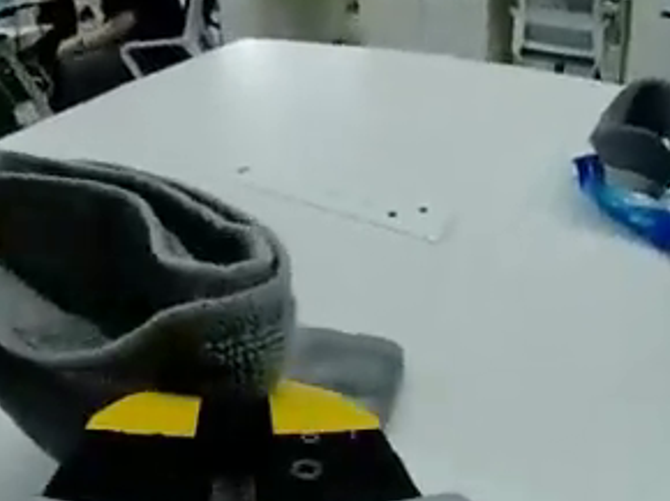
### What depth would a depth sensor at the camera report for the towel at pixel (123, 273)? (in cm) Format: JSON
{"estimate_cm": 13}

### Looking at this photo, what's the depth of the table at pixel (539, 386)? (in cm) Format: JSON
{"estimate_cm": 32}

### How far from the camera would you say point (98, 236) is? (in cm) Format: JSON
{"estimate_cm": 13}

### camera to point (490, 372) distance pls
(in cm) Format: JSON
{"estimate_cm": 34}

### Please report the distance between the lens and point (340, 158). (in cm) Format: JSON
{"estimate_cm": 61}

